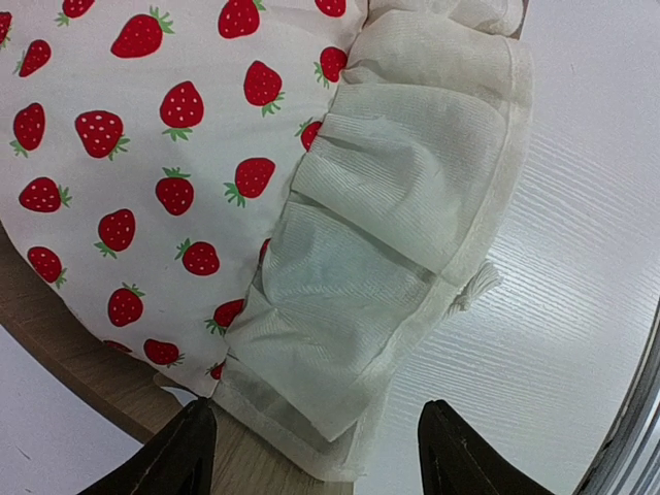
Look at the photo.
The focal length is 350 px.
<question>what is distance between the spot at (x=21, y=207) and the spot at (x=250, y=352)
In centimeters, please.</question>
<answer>Close to 11.2 centimeters.</answer>
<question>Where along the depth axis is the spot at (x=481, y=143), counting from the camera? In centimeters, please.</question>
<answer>The spot at (x=481, y=143) sits about 12.3 centimeters away.</answer>
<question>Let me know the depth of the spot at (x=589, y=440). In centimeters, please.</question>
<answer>The camera is 20.4 centimeters from the spot at (x=589, y=440).</answer>
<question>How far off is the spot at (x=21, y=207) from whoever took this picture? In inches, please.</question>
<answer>3.9 inches from the camera.</answer>
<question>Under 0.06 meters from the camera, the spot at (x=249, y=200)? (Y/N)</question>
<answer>N.</answer>
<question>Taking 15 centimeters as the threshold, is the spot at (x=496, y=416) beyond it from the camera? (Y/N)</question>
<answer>Y.</answer>
